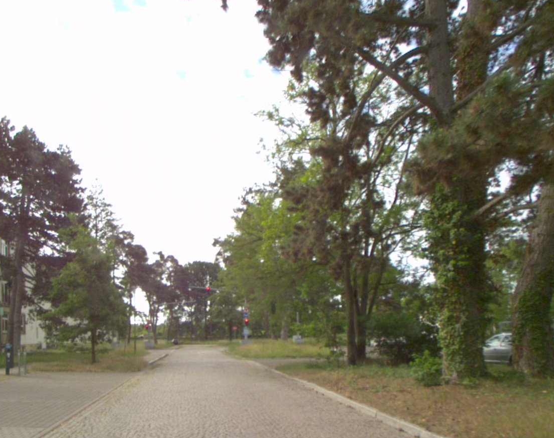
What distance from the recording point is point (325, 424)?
8102 millimetres

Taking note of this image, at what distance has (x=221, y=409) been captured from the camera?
9313 mm

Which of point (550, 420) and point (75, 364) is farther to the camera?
point (75, 364)

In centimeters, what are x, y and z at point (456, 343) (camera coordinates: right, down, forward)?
(371, 263, 1004)

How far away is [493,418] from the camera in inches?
290

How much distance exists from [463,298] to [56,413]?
30.6 ft

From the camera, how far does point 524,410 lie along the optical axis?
770 cm

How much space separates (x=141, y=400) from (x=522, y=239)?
38.0ft

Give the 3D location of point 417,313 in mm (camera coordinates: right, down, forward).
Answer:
(6484, 4547, 22691)

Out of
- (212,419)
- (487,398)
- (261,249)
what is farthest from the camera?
(261,249)

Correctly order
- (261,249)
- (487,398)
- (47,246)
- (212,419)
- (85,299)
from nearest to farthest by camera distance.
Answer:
(212,419) → (487,398) → (261,249) → (85,299) → (47,246)

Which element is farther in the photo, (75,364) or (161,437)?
(75,364)

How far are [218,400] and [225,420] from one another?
2.80 m

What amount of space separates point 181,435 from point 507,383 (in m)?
7.04

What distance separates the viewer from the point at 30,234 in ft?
91.8

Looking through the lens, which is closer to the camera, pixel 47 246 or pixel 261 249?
pixel 261 249

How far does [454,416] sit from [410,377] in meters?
4.37

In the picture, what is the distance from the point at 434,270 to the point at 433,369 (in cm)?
224

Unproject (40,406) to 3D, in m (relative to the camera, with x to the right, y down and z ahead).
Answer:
(-5.95, 4.56, 10.06)

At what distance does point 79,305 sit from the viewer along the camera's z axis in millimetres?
21531

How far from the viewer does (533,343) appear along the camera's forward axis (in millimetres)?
11167

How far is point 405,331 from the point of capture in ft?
58.2

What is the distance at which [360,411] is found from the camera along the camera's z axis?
30.5 feet
